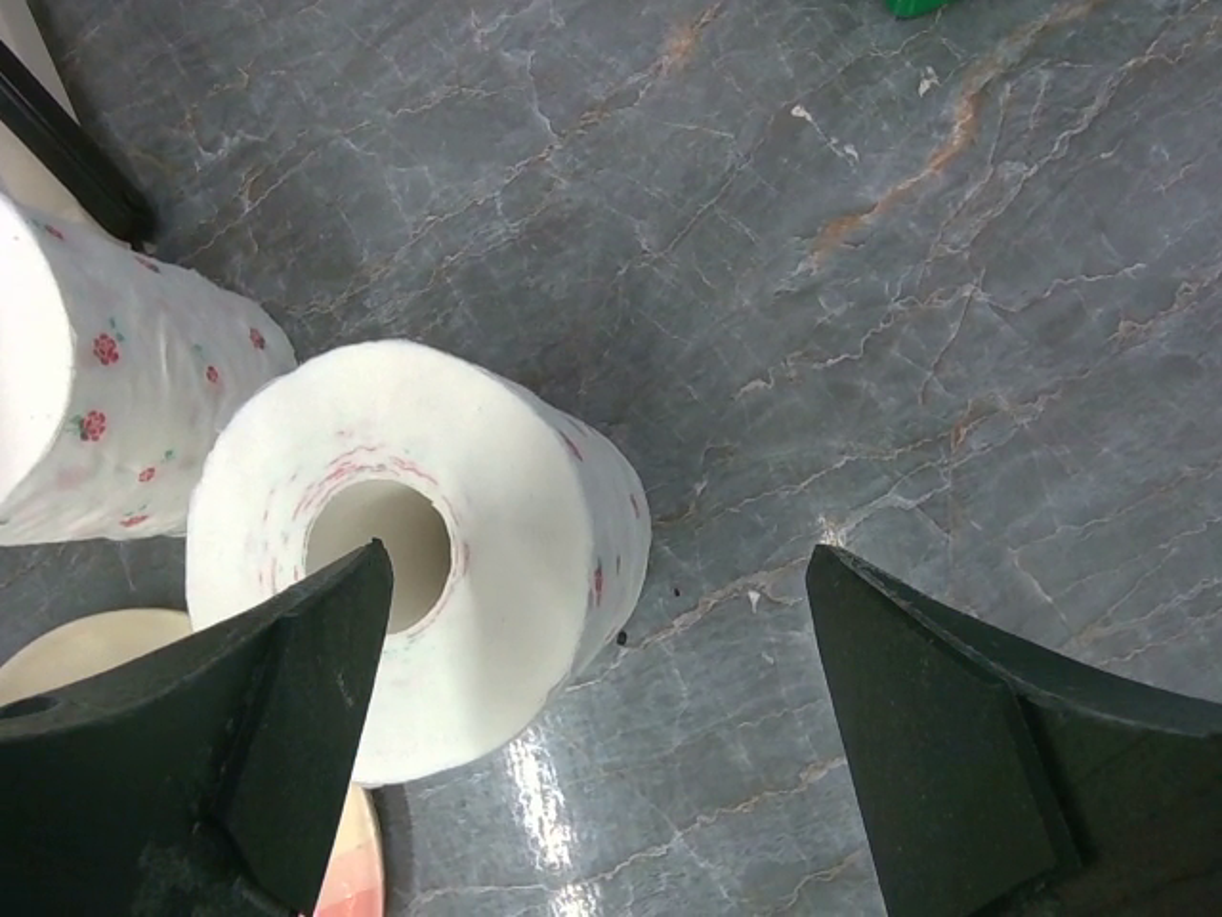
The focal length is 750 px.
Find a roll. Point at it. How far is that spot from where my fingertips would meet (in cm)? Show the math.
Where the fingertips would meet: pixel (597, 564), depth: about 14.9 cm
Roll: pixel (510, 516), depth: about 17.6 cm
Ahead = object depth - fingertip depth = 17.6 - 14.9 = 2.7 cm
Right of the fingertips: about -2.1 cm
Down from the fingertips: about -0.7 cm
Distance = sqrt(ahead^2 + right^2 + down^2) = sqrt(2.7^2 + (-2.1)^2 + (-0.7)^2) = 3.5 cm
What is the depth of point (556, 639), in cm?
17.3
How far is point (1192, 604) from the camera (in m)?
0.253
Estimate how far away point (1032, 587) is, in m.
0.262
